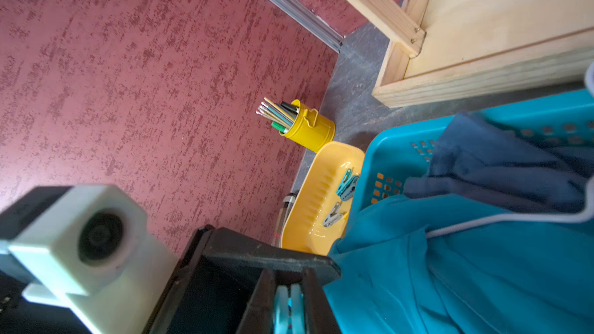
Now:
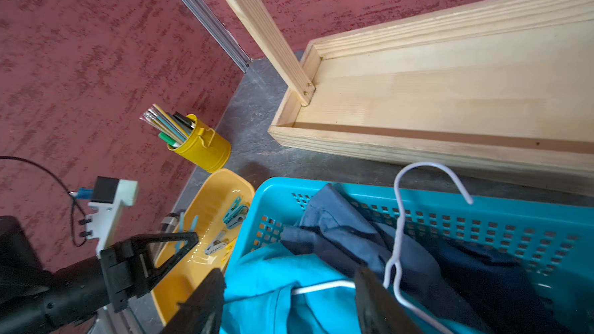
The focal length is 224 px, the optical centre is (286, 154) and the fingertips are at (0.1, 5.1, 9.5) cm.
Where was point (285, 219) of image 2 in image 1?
[406, 175]
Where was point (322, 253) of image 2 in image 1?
[466, 194]
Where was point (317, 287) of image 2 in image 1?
[464, 225]
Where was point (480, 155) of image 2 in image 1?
out of view
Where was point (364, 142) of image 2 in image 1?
[514, 61]
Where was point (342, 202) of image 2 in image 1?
[490, 130]
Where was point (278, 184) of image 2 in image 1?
[392, 135]
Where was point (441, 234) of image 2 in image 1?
out of view
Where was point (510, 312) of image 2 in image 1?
out of view
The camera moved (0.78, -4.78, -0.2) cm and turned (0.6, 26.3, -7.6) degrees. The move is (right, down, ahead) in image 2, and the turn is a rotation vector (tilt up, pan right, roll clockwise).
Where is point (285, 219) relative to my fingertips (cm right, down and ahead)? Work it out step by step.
In image 1: (406, 175)
Lens distortion: small, but non-square pixels can throw off triangulation
Estimated depth ≈ 33.8 cm
Right of the camera ≈ -0.1 cm
Down from the camera ≈ 9.1 cm
Offset = (right, down, depth) − fingertips = (-0.1, 9.1, 33.8) − (0.1, 5.1, 9.5) = (-0.2, 4.0, 24.3) cm
Between the fingers? no
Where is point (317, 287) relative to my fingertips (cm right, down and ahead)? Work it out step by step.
In image 1: (464, 225)
Lens distortion: small, but non-square pixels can throw off triangulation
Estimated depth ≈ 19.3 cm
Right of the camera ≈ 2.7 cm
Down from the camera ≈ 10.7 cm
Offset = (right, down, depth) − fingertips = (2.7, 10.7, 19.3) − (0.1, 5.1, 9.5) = (2.6, 5.6, 9.8) cm
Between the fingers? no
